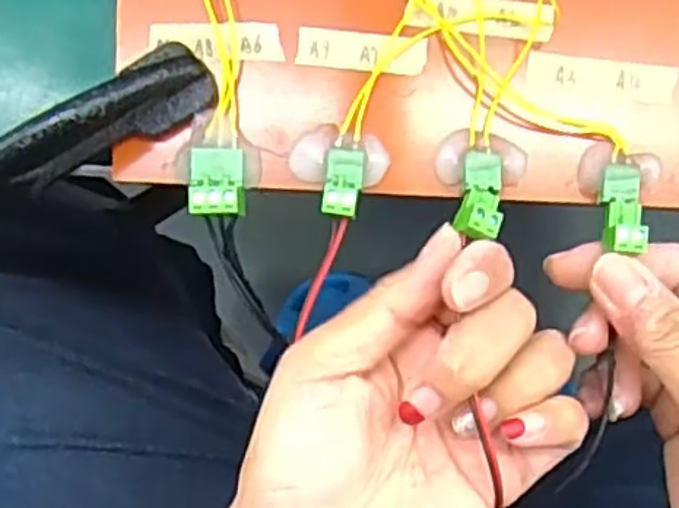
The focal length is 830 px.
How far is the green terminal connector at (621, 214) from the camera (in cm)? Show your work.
Endpoints: (624, 161), (628, 255)
True size ~ 3.1 cm
Size in the image = sqrt((628 - 624)**2 + (255 - 161)**2) = 94 px
Depth = focal length * true size / size in the image = 830 * 3.1 / 94 = 27.4 cm
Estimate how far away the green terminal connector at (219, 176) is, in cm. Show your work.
Endpoints: (216, 146), (216, 215)
True size ~ 2.3 cm
Size in the image = 215 - 146 = 69 px
Depth = focal length * true size / size in the image = 830 * 2.3 / 69 = 27.7 cm
